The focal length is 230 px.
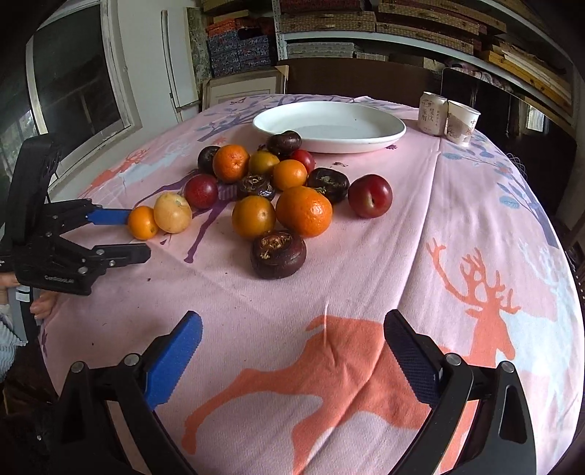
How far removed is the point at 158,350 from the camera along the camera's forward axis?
7.1 centimetres

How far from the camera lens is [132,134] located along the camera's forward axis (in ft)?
3.192

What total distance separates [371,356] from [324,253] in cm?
8.7

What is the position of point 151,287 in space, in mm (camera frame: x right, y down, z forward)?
(-119, 32, 159)

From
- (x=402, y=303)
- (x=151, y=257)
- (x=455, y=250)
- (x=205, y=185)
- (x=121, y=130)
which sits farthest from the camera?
(x=121, y=130)

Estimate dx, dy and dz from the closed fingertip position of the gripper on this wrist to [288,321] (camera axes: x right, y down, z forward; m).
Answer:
(-0.005, 0.009, 0.008)

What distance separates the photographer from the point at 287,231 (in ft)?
0.558

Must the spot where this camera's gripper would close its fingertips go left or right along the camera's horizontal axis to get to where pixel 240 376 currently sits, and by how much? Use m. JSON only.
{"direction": "left", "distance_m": 0.032}

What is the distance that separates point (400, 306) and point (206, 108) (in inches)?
66.57

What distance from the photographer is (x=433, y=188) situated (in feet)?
0.743

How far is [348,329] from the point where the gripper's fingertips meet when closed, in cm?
3.5

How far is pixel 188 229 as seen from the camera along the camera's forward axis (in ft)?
0.689

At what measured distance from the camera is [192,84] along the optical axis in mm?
1164

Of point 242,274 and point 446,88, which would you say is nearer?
point 242,274

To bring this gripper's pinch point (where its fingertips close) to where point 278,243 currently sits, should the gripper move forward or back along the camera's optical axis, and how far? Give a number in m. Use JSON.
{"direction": "forward", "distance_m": 0.031}

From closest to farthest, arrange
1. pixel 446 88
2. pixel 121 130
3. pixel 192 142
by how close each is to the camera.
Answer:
1. pixel 192 142
2. pixel 446 88
3. pixel 121 130

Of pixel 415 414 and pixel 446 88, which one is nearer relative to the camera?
pixel 415 414

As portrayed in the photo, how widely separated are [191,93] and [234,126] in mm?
1290

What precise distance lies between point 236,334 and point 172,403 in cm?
6.3

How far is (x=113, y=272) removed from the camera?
17.3 centimetres

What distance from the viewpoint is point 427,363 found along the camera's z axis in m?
0.065

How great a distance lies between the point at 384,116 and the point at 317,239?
0.331 m

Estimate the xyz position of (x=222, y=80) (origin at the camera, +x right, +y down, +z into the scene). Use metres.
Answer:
(-0.489, -1.146, 1.157)

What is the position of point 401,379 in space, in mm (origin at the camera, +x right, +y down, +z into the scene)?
(62, 75, 103)

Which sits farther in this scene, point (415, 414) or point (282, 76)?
point (282, 76)

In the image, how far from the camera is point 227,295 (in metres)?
0.152

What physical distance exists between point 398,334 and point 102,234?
1.116ft
